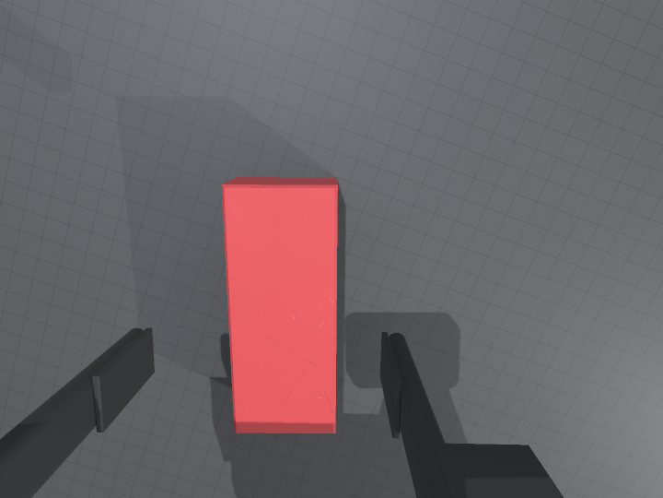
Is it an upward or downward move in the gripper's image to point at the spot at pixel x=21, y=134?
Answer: up
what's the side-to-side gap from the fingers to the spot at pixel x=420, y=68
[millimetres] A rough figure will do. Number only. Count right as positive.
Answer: 54
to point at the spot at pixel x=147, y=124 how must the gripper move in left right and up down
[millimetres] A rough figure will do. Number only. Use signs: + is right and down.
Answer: (-58, -70)
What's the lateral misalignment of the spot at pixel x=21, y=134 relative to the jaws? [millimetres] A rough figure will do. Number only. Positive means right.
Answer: -111
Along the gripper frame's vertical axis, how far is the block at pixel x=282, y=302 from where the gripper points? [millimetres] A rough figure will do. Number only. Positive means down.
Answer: -1
